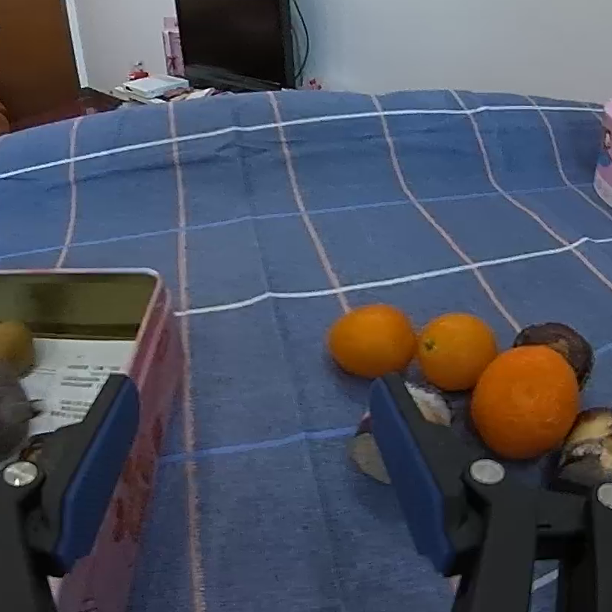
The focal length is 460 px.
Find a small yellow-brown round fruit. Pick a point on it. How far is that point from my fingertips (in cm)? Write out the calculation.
Where the fingertips would meet: at (251, 385), depth ≈ 13.1 cm
Small yellow-brown round fruit: at (370, 343), depth ≈ 19.2 cm
Forward = object depth - fingertip depth = 19.2 - 13.1 = 6.1 cm
Right of the fingertips ≈ 5.2 cm
Down from the fingertips ≈ -0.1 cm
Straight-line distance = sqrt(forward^2 + right^2 + down^2) = sqrt(6.1^2 + 5.2^2 + (-0.1)^2) = 8.0 cm
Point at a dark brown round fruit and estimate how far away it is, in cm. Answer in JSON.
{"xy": [561, 336], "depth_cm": 17.8}
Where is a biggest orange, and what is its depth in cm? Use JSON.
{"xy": [528, 394], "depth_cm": 14.6}
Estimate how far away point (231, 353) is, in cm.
22.5
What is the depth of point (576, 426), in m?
0.141
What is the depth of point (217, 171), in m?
0.355
